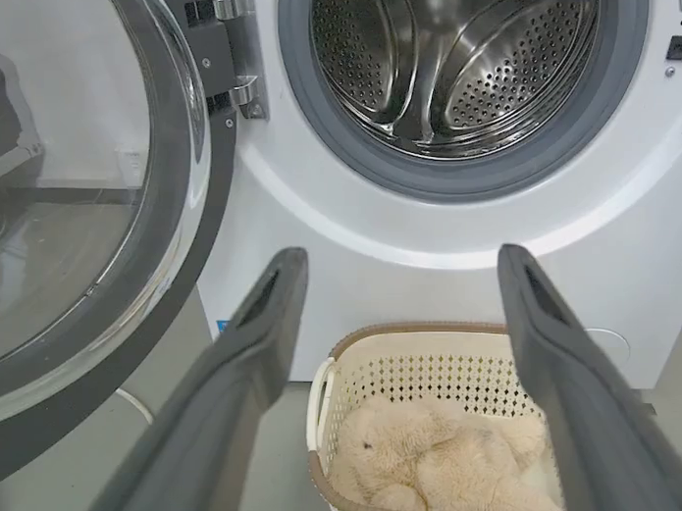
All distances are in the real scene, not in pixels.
The spot at [623, 189] and the spot at [219, 8] sit about 43.3 centimeters from each other.
The spot at [93, 336] is at a depth of 32.9 centimeters.
In this image, the depth of the spot at [623, 189] is roughly 47.3 centimeters.
A straight line from the spot at [93, 336] to the spot at [411, 507] would be 33.3 centimeters long.
The camera sees the spot at [411, 507] at a depth of 47.6 centimeters.
